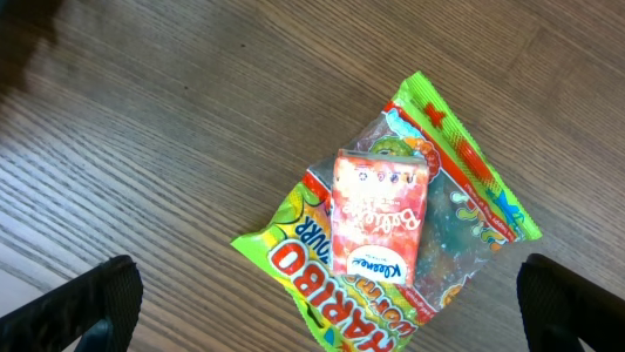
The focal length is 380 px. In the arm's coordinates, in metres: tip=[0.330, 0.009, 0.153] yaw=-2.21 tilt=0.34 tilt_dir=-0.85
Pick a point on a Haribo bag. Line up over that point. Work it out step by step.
Haribo bag: at (362, 315)
Where the gripper would land: (313, 160)
Offset right in the image ~ 0.032 m
Offset up in the image ~ -0.098 m
Image right, in the arm's axes = (cos(yaw), sin(yaw)) = (cos(-2.21), sin(-2.21)) = (-0.597, -0.803)
Image up, in the arm's axes = (-sin(yaw), cos(yaw)) = (0.803, -0.597)
Move = offset right * image right + offset up * image up = 0.032 * (-0.597, -0.803) + (-0.098) * (0.803, -0.597) = (-0.098, 0.033) m
Target = tip + move = (0.330, 0.009) + (-0.098, 0.033) = (0.232, 0.042) m
Length of the move = sqrt((-0.098)**2 + 0.033**2) = 0.103 m
Lined up before moving (within 0.02 m)? 0.103 >= 0.02, so no
